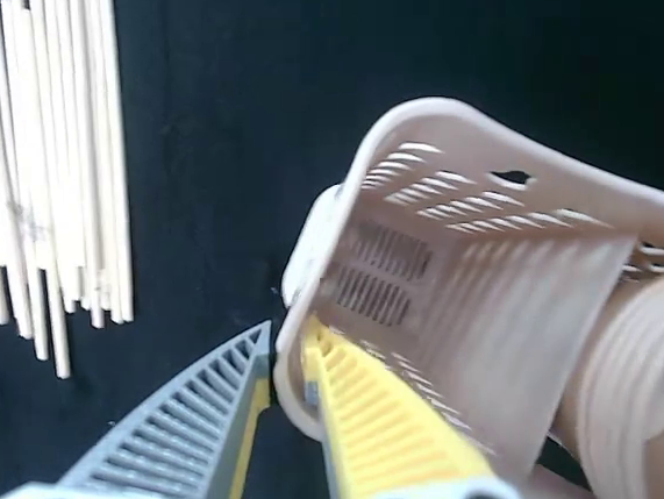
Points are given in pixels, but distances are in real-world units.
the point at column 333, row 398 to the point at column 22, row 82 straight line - 25.1 centimetres
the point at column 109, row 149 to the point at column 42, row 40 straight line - 6.4 centimetres
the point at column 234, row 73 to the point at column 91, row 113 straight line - 7.6 centimetres
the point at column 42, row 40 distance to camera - 26.3 centimetres
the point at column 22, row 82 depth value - 26.5 centimetres
